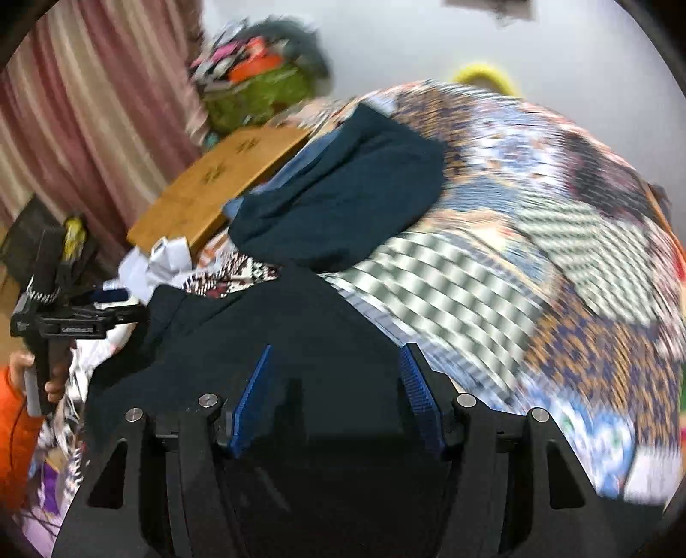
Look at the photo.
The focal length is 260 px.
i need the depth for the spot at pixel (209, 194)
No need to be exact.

The camera is 55 cm from the spot at pixel (209, 194).

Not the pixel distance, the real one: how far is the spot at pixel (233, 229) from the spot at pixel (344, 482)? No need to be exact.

Around 36 cm.

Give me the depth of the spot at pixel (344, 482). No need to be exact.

Roughly 11 cm.

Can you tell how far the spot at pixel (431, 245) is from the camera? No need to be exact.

Approximately 23 cm.

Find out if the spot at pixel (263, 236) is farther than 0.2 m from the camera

yes

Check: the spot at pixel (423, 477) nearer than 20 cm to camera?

yes

